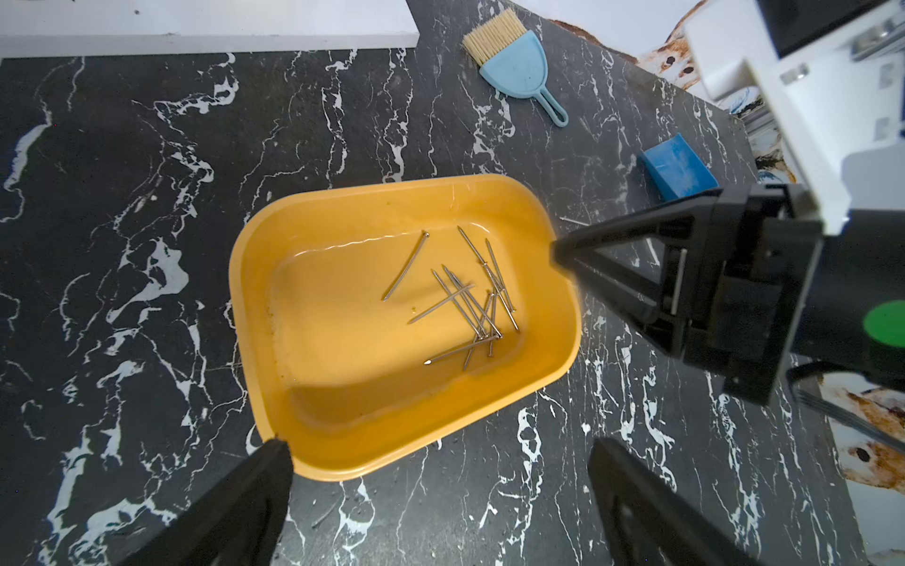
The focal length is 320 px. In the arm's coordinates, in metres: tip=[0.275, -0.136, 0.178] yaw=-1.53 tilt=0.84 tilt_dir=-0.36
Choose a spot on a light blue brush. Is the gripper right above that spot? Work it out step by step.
Light blue brush: pixel (514, 63)
Where the gripper would land: (356, 408)
Offset right in the image: about 0.166 m
Offset up in the image: about 0.375 m
Image right, in the arm's axes = (cos(yaw), sin(yaw)) = (cos(-1.53), sin(-1.53)) = (0.041, -0.999)
Image up, in the arm's axes = (-sin(yaw), cos(yaw)) = (0.999, 0.041)
Move = offset right * image right + offset up * image up = 0.166 * (0.041, -0.999) + 0.375 * (0.999, 0.041) = (0.381, -0.150) m
Target = tip + move = (0.275, -0.136) + (0.381, -0.150) = (0.656, -0.286) m
Distance to move = sqrt(0.381^2 + (-0.150)^2) = 0.409 m
Lined up (within 0.02 m)? 0.409 >= 0.02, so no
